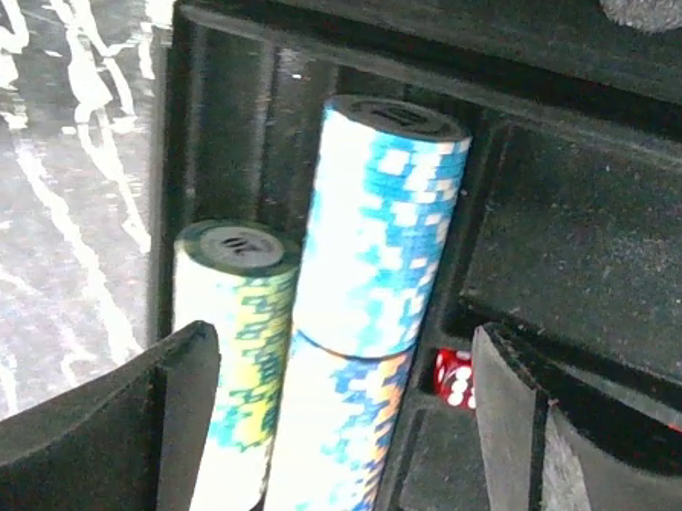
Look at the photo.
viewer distance to point (672, 124)	14.1cm.
point (188, 441) distance from viewpoint	12.6cm.
dist point (298, 348) to point (524, 276)	7.3cm.
point (575, 28) distance to camera	14.0cm.
